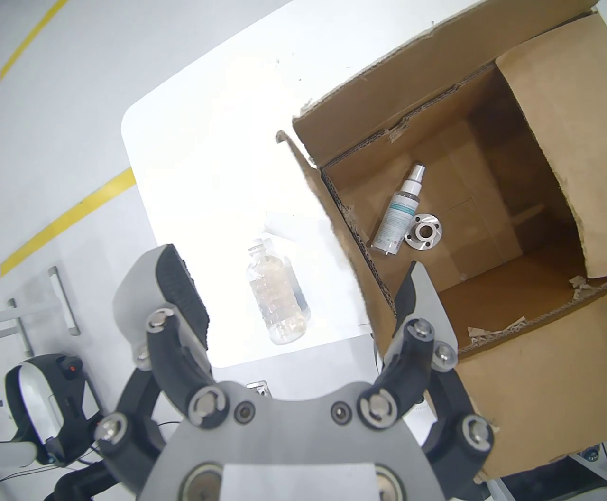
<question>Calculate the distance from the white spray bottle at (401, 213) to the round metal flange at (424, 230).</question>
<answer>2.0 in</answer>
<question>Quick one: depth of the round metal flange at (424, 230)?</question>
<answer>13.6 in</answer>
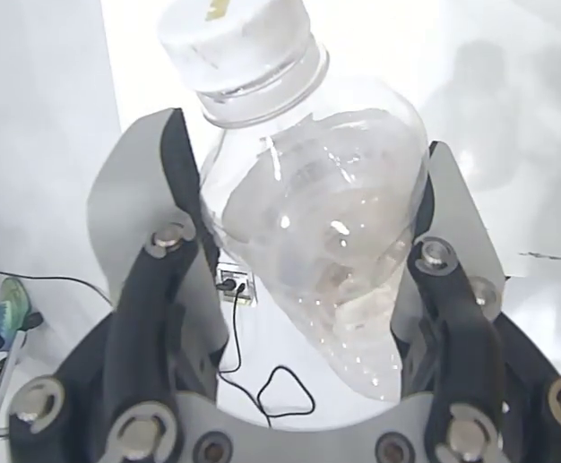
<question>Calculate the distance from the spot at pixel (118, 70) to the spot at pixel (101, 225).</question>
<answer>11.5 in</answer>
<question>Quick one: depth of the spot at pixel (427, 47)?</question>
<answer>9.6 in</answer>
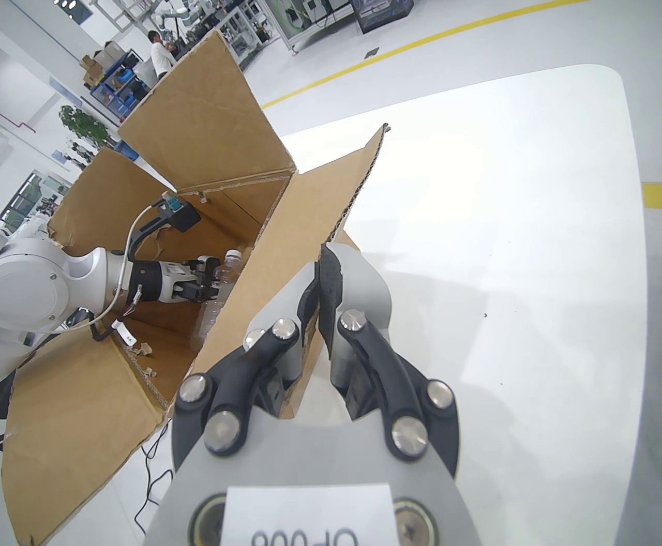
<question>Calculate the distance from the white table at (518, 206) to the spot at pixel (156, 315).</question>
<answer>21.9 in</answer>
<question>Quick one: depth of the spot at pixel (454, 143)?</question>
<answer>13.9 in</answer>
